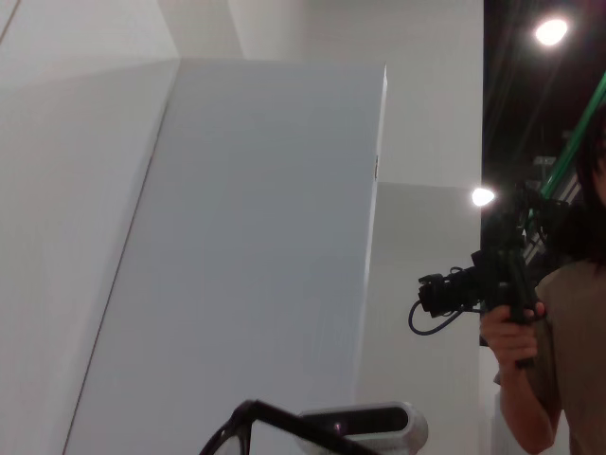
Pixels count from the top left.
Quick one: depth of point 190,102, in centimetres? 100.6 centimetres.
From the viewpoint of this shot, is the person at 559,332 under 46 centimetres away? No.
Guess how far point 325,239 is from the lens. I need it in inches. 33.6 inches.
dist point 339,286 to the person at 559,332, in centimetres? 38.3 centimetres.
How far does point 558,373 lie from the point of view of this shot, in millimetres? 909 millimetres.
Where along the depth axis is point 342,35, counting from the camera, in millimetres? 2220 millimetres.
